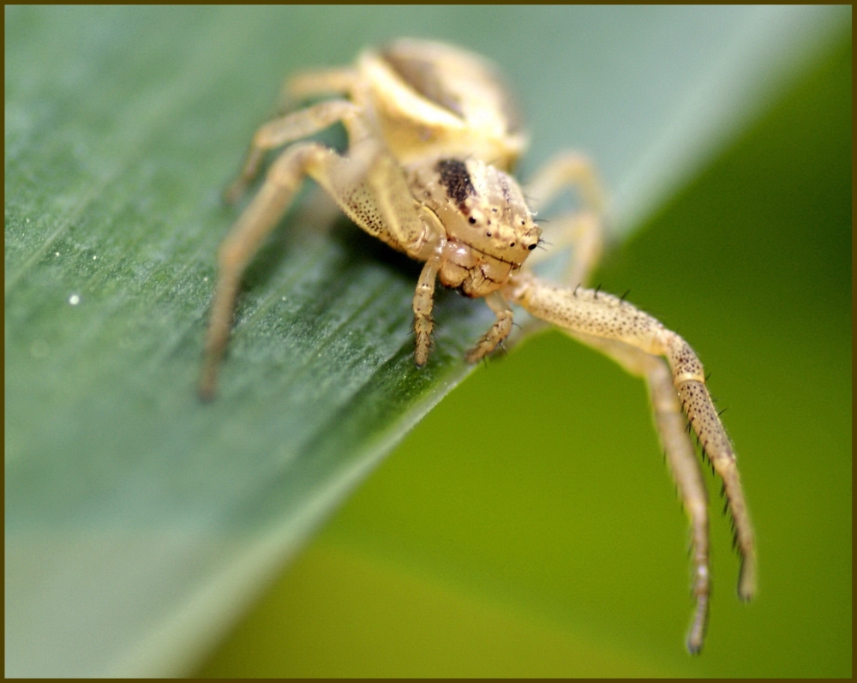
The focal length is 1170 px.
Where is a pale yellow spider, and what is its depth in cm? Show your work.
Pixel: (474, 241)
Edge pixels: (294, 78), (752, 532)
Apparent span = √((752 − 294)² + (532 − 78)²) = 645 px
True span ≈ 1.2 cm
Depth = focal length × true span ÷ apparent span = 1170 × 1.2 ÷ 645 = 2.2 cm
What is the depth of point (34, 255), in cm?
1.9
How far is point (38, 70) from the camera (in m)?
0.023
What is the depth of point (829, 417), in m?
0.023
